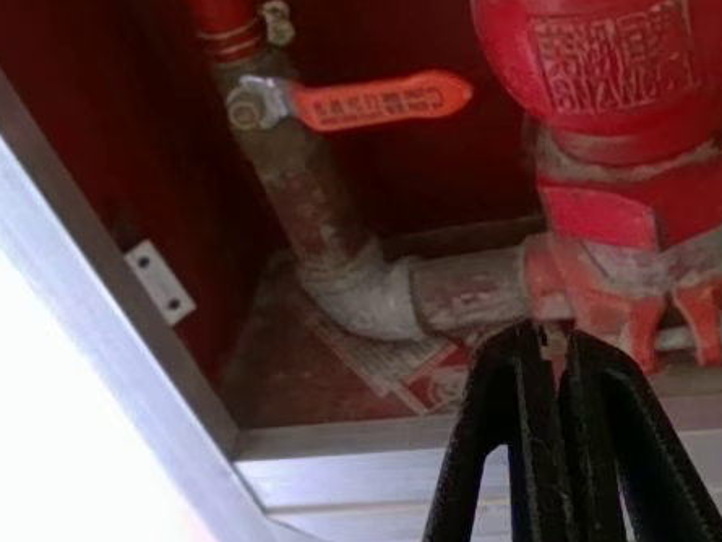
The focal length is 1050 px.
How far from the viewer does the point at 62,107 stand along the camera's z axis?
1.370 feet

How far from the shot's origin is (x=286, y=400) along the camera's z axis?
522 millimetres

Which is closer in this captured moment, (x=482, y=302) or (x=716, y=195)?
(x=716, y=195)

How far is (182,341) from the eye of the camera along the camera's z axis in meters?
0.459

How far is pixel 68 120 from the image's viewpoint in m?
0.421

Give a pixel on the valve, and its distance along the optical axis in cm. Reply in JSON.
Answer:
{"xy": [631, 47], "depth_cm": 34.6}

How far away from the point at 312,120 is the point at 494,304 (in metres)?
0.130

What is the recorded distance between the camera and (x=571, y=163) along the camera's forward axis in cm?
41.3

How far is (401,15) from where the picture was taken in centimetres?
49.8

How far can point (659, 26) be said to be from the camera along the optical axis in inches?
13.43

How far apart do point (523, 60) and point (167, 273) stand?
17.5cm

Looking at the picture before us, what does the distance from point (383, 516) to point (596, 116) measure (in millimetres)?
224

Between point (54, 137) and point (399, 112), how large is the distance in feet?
0.414

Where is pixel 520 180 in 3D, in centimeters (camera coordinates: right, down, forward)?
(7.9, -4.3, 51.8)

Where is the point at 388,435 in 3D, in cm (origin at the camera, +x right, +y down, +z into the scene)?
(1.4, 7.4, 47.0)

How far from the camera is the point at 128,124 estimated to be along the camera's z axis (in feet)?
1.557

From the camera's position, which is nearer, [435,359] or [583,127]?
[583,127]

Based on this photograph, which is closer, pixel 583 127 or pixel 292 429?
pixel 583 127
